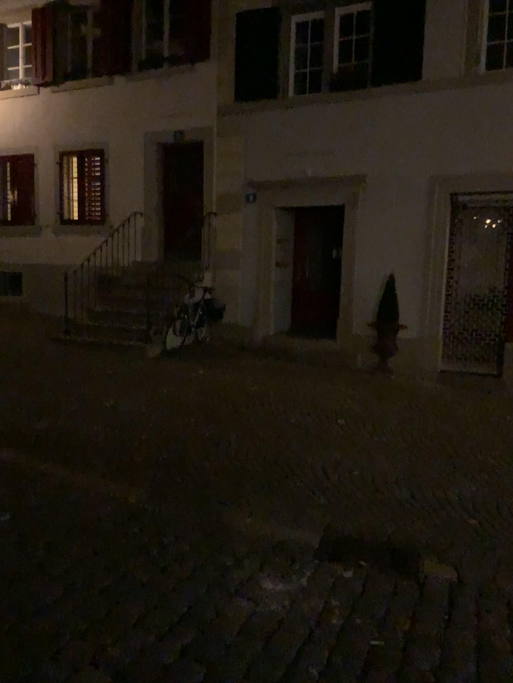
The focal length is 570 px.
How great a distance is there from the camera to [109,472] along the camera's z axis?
3957 millimetres

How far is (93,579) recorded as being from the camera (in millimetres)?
2566

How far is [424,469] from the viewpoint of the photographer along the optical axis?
4598mm

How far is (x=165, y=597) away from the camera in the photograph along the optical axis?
8.16 feet

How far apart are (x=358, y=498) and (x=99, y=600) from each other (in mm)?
2047

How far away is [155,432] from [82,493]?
143cm

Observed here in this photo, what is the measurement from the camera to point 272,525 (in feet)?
11.0

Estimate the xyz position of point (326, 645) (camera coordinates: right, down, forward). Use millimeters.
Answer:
(282, 1247, 2273)

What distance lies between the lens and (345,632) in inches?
94.1

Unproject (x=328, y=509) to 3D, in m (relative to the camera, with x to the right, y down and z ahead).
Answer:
(0.48, 1.14, 3.70)

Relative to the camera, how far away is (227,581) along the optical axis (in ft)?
8.84

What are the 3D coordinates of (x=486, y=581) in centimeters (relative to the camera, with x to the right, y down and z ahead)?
(121, 130, 298)

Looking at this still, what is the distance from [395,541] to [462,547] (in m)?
0.40

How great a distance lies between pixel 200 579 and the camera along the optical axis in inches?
106

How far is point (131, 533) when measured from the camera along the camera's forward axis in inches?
121
